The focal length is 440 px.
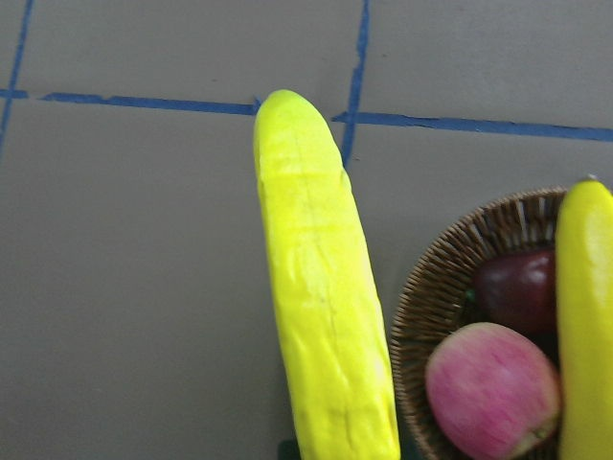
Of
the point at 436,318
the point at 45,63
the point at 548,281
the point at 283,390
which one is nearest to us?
the point at 548,281

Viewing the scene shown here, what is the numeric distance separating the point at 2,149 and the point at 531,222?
581 millimetres

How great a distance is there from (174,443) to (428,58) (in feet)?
1.391

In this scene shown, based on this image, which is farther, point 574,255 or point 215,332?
point 215,332

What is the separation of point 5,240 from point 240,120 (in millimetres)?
321

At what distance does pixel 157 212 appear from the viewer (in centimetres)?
45.8

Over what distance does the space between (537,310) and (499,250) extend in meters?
0.048

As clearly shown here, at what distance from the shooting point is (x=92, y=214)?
48.3cm

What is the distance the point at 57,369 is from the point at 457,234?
430 millimetres

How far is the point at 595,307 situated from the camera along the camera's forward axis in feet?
0.752

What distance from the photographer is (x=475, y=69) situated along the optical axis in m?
0.378

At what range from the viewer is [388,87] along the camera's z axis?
0.399 meters

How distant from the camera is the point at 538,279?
0.924 feet

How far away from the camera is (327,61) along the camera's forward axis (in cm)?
42.1

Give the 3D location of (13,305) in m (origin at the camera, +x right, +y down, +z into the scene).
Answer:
(-0.333, 0.087, 0.500)

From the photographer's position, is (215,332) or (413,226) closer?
(413,226)

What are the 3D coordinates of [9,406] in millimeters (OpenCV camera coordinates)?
(-329, 196, 484)

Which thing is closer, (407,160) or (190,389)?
(407,160)

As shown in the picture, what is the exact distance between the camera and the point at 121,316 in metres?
0.455

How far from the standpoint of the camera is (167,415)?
16.76 inches

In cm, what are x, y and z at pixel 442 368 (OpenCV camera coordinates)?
(8.6, 8.9, 28.3)

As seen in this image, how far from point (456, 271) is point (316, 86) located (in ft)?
0.716

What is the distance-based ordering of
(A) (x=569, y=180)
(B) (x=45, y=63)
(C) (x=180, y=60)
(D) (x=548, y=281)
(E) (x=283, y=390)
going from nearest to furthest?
(D) (x=548, y=281), (A) (x=569, y=180), (E) (x=283, y=390), (C) (x=180, y=60), (B) (x=45, y=63)
